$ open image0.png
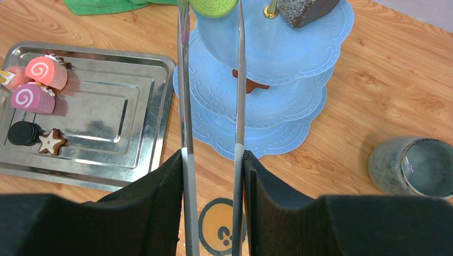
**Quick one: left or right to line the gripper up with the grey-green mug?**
Right

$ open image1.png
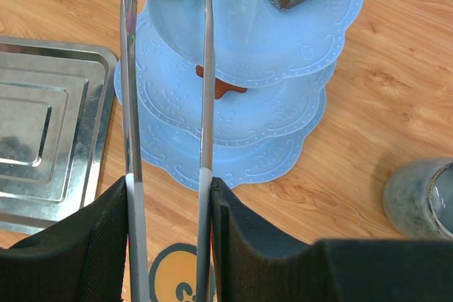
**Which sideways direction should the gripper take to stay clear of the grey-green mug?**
Left

